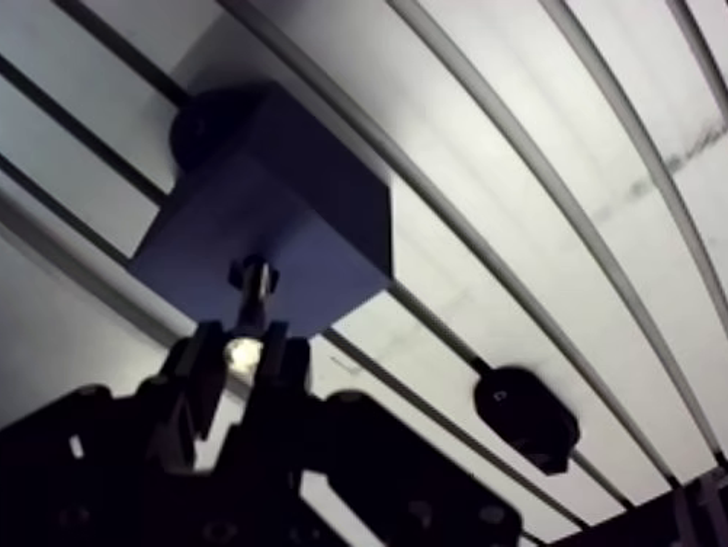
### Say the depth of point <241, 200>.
It's roughly 18.6 centimetres from the lens.

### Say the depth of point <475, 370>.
It's roughly 33.7 centimetres from the lens.

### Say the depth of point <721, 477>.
It's roughly 228.5 centimetres from the lens.

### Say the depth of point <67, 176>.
It's roughly 25.7 centimetres from the lens.

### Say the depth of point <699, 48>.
It's roughly 21.4 centimetres from the lens.

